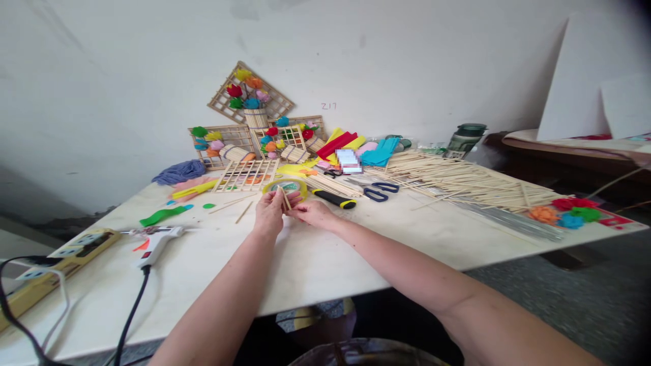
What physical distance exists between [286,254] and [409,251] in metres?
0.212

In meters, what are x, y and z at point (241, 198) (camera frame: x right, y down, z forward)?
(-0.234, 0.068, 0.476)

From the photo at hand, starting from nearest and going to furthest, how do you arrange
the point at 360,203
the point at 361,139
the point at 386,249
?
the point at 386,249 → the point at 360,203 → the point at 361,139

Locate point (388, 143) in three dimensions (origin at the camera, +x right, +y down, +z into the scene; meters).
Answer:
(0.303, -0.223, 0.701)

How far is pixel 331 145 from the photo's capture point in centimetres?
65.4

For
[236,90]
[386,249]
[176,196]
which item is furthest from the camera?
[236,90]

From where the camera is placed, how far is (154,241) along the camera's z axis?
325 mm

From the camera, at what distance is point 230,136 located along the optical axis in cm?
66.1

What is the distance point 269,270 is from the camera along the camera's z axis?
0.871 feet

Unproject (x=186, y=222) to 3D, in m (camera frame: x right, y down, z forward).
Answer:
(-0.334, 0.136, 0.397)

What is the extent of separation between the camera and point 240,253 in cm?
24.9

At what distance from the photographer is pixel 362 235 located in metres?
0.275

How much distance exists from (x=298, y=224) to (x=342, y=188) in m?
0.200

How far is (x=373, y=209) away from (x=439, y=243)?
150mm

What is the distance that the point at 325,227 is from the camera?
0.976ft

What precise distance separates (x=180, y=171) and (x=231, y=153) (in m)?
0.216

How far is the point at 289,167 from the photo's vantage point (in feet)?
2.112

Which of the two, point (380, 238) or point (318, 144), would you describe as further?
point (318, 144)

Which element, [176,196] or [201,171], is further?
[201,171]

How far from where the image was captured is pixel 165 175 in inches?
23.32

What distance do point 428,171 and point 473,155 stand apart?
945 mm

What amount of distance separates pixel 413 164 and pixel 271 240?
0.535 meters

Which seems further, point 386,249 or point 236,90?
point 236,90
